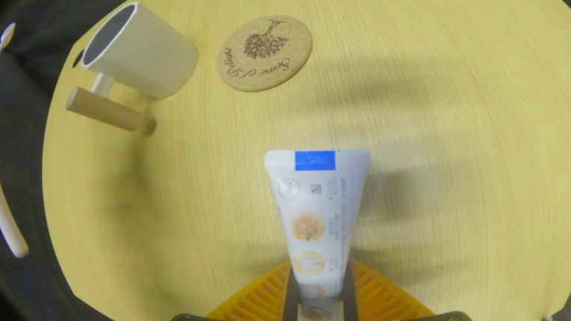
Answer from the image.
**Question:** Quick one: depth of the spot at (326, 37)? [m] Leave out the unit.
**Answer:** 0.187

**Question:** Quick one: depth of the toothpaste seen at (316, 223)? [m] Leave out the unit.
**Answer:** 0.100

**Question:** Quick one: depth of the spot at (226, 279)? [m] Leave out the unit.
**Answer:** 0.183

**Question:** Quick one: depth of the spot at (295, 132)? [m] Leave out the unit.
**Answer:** 0.182

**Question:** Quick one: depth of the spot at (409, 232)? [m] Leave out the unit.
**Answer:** 0.146

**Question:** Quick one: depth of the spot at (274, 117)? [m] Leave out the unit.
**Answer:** 0.189

